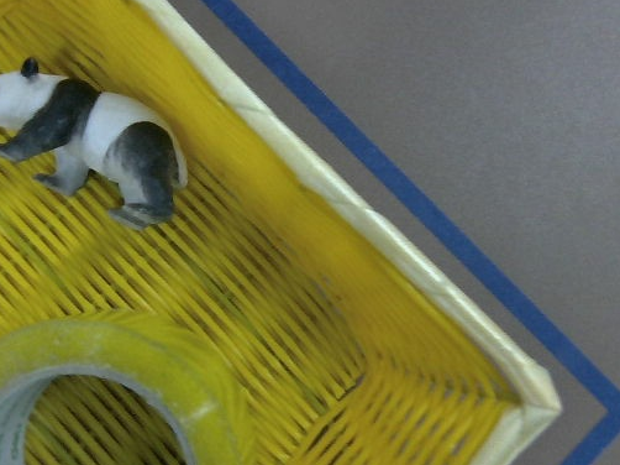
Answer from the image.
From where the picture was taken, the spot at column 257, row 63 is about 25.8 cm away.
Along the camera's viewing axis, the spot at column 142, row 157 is 20.7 cm out.
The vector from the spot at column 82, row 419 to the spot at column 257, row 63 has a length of 17.3 cm.
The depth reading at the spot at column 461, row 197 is 26.2 cm.
